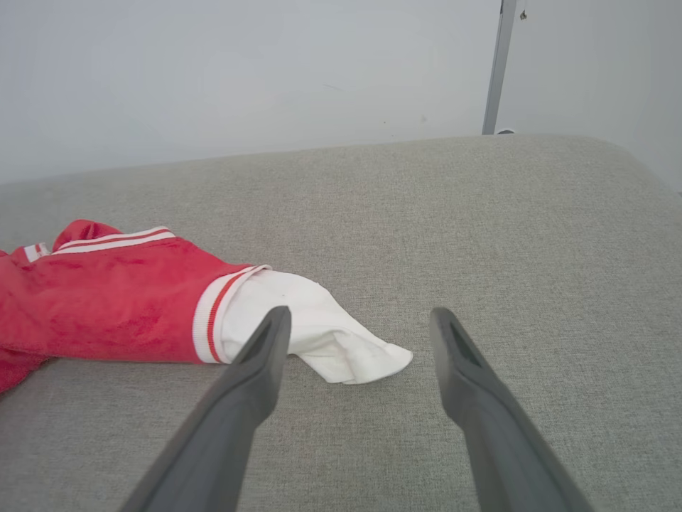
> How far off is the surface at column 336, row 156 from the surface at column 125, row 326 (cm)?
28.2 cm
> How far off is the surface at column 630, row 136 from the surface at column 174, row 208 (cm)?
75.0 cm
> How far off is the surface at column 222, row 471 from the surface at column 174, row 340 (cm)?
16.0 cm
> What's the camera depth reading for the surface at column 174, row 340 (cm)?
20.7 cm
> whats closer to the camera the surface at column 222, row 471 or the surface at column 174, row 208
the surface at column 222, row 471
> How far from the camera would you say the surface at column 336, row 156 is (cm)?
41.1 cm
